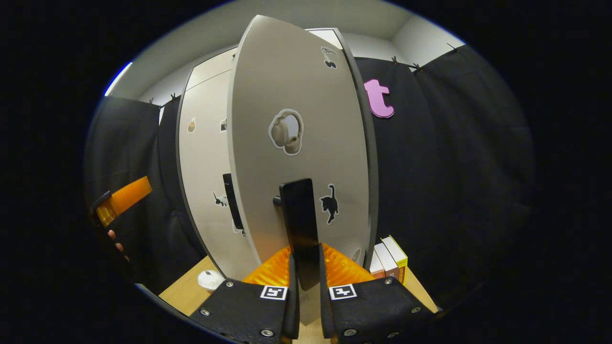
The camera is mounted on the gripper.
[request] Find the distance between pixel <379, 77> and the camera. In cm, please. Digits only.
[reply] 44.5
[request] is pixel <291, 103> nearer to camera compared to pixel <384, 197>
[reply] yes
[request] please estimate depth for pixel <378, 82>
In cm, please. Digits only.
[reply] 44.9
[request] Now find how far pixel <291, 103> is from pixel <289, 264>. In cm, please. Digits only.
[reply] 16.0
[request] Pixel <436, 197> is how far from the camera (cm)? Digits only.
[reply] 46.8
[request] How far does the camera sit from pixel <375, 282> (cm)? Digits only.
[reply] 6.1
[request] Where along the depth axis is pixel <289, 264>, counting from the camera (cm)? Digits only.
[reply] 10.4
